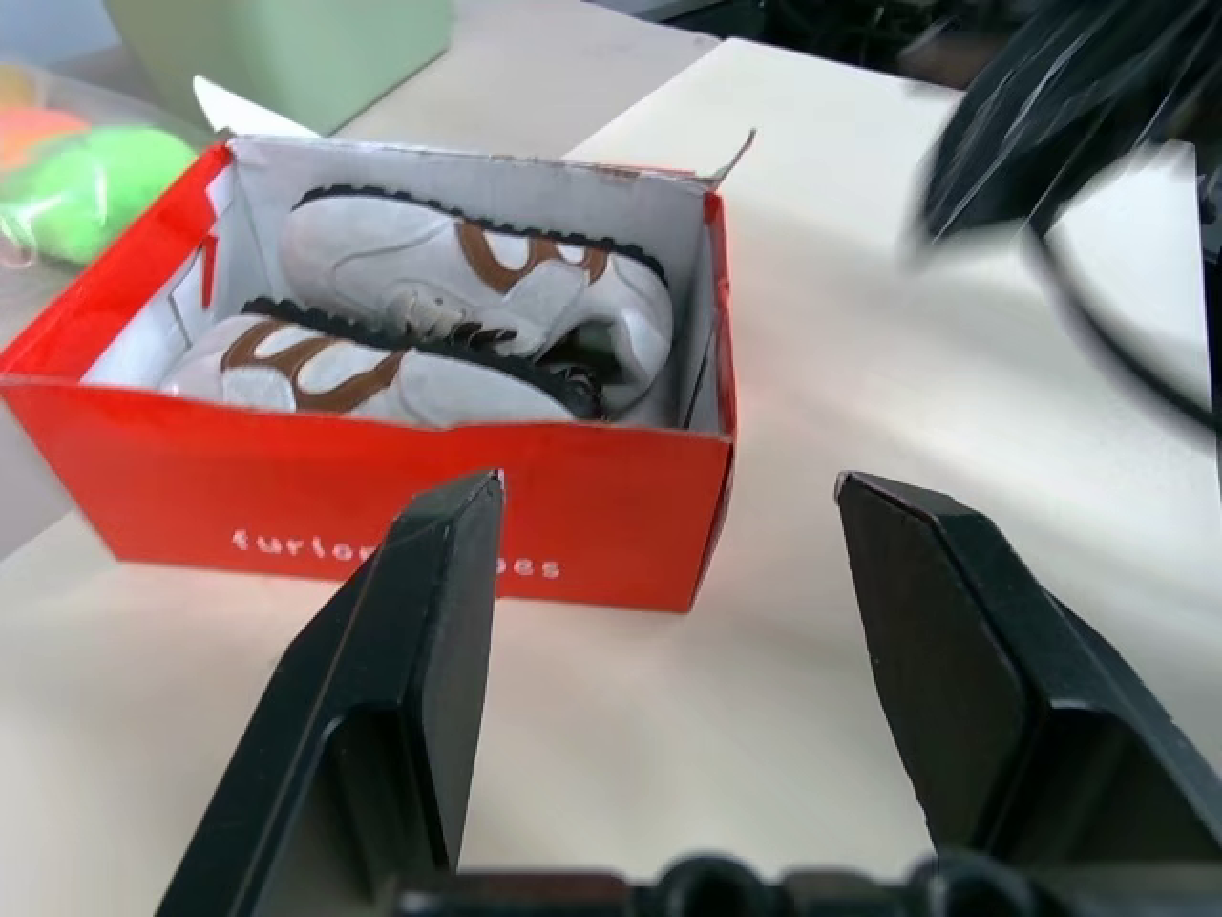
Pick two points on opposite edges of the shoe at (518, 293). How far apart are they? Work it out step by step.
Real size ≈ 14.4 cm
Edges: (290, 214), (669, 346)
Apparent size = √((669 − 290)² + (346 − 214)²) = 401 px
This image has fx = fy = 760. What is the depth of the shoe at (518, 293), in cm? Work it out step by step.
Distance = focal length × real size ÷ apparent size = 760 × 14.4 ÷ 401 = 27.3 cm
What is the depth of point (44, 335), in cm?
19.7
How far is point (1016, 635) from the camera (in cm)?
6.4
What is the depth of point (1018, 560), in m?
0.071
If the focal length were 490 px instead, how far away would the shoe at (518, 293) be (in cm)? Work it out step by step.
Distance = focal length × real size ÷ apparent size = 490 × 14.4 ÷ 401 = 17.6 cm
